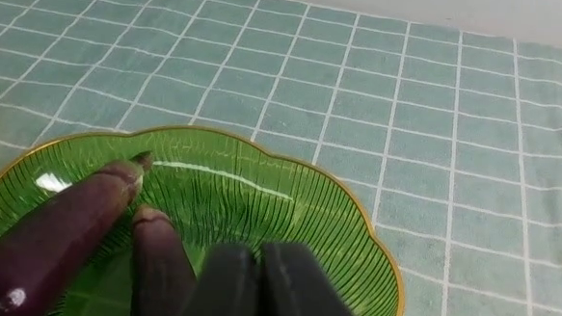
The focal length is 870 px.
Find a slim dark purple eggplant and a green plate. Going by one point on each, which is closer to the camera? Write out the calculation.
Slim dark purple eggplant: at (25, 270), depth ≈ 44.0 cm
Green plate: at (235, 193), depth ≈ 54.1 cm
Depths: 44.0 < 54.1
Closer: slim dark purple eggplant
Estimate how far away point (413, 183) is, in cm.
59.9
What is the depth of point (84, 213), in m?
0.493
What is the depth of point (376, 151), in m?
0.628
